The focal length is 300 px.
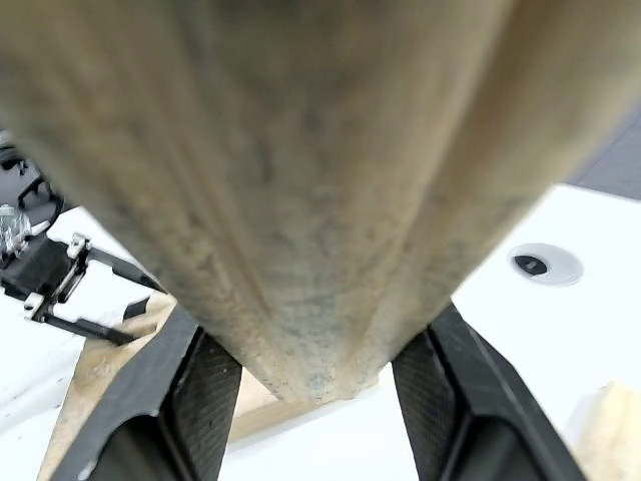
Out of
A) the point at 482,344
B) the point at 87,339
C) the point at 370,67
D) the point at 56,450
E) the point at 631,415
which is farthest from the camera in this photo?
the point at 87,339

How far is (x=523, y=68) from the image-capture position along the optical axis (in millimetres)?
29

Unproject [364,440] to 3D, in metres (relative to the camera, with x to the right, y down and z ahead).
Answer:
(0.030, 0.119, 0.201)

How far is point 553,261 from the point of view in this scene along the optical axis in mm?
267

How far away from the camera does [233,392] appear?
0.08m

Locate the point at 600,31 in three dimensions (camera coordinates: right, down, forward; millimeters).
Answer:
(26, -21, 27)

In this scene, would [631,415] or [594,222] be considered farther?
[594,222]

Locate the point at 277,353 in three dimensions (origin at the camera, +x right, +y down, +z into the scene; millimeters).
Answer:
(-9, 22, 70)

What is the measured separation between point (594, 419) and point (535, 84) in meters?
0.23

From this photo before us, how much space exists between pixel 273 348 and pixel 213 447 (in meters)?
0.02

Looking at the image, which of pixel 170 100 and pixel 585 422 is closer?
pixel 170 100

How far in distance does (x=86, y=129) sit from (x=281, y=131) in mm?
21

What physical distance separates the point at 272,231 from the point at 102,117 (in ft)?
0.07

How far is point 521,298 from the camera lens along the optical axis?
0.815 feet

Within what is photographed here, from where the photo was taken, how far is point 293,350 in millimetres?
69

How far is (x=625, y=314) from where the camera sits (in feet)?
0.72

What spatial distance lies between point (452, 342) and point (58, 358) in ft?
1.36

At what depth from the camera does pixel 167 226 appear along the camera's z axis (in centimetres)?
4.2

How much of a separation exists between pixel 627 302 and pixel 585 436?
11.8 cm

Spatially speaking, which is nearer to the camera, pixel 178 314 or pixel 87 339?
pixel 178 314

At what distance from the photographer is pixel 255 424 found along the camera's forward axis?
0.740 feet

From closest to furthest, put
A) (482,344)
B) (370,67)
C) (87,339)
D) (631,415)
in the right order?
(370,67) → (482,344) → (631,415) → (87,339)

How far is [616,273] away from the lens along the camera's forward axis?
0.24 meters
